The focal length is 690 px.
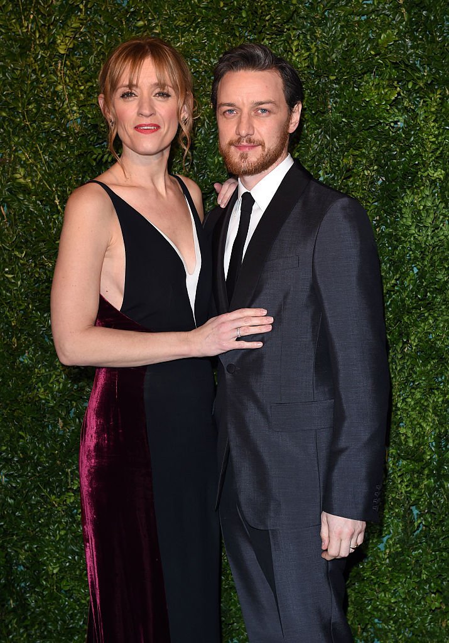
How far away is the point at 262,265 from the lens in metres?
2.23

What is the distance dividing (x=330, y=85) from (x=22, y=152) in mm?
1443

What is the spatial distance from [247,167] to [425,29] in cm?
112

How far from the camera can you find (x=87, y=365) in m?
2.48

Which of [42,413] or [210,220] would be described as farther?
[42,413]

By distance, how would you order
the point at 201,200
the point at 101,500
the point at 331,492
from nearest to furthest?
the point at 331,492 → the point at 101,500 → the point at 201,200

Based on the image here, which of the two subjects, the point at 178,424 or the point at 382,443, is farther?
the point at 178,424

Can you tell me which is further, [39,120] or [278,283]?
[39,120]

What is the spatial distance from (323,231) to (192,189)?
0.98 meters

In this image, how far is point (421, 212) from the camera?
2.90 metres

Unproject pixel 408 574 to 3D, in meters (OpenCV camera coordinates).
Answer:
(0.83, 1.13, 3.09)

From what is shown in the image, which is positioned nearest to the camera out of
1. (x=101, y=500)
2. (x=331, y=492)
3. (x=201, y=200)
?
(x=331, y=492)

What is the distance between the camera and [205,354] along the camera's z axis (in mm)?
2320

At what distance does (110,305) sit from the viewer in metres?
2.49

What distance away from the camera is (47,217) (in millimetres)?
3223

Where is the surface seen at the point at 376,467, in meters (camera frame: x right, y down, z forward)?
(0.47, 0.45, 2.12)

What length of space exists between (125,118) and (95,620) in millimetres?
1897

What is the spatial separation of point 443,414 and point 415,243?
29.4 inches

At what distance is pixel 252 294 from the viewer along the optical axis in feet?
7.34

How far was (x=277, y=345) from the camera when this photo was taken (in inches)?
87.1

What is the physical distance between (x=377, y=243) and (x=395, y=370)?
0.56 metres

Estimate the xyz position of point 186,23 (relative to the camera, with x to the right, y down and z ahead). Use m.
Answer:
(-0.17, -1.32, 3.05)

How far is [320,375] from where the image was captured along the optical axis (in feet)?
7.25
